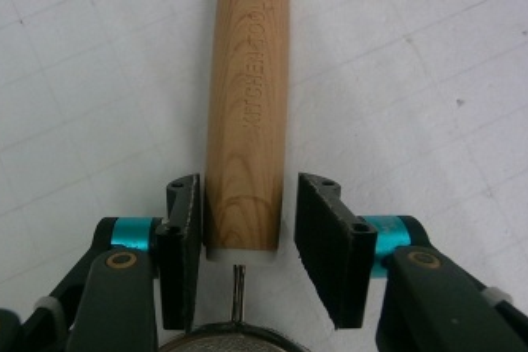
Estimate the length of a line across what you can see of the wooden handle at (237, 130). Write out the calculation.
Real size ≈ 1.9 cm
Edge pixels: (210, 129), (284, 132)
Size in pixels = sqrt((284 - 210)^2 + (132 - 129)^2) = 74 px
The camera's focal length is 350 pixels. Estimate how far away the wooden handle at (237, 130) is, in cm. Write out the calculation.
Distance = focal length * real size / size in pixels = 350 * 1.9 / 74 = 9.0 cm
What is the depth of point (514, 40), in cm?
11.9
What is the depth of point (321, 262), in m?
0.080
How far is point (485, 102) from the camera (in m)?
0.117
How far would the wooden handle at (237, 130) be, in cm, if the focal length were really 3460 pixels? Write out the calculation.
Distance = focal length * real size / size in pixels = 3460 * 1.9 / 74 = 88.8 cm
